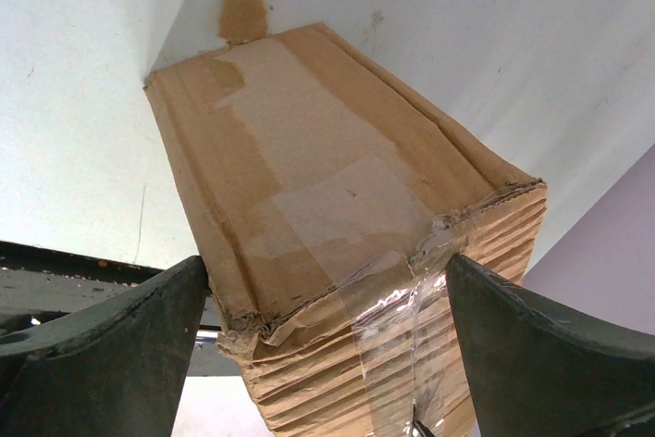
**Which side of the fingers is the box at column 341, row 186 on, and how far over? Reply in plain English.**
0.6 cm to the right, roughly.

**How much farther forward along the gripper's axis is the box than the fingertips? Reply in plain English.**
Looks like 2.6 cm.

